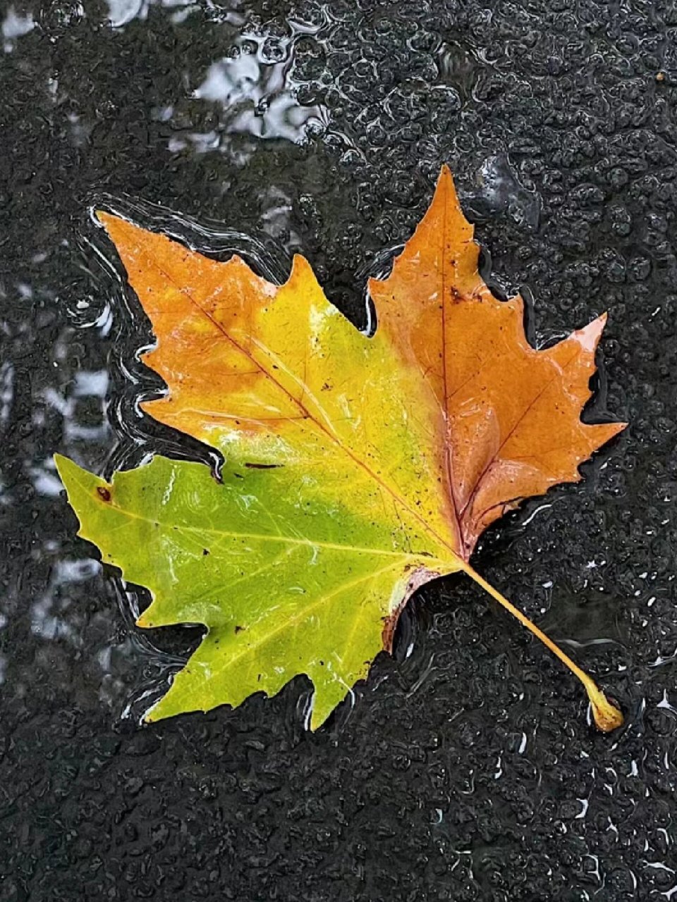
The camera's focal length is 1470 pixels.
(1) how long is the leaf stem actually, not in the image
Use centimetres. A rough figure will do.
Solution: 7 centimeters.
(2) Depth reading at the leaf stem in centimetres? A rough figure will do.
Solution: 45 centimeters.
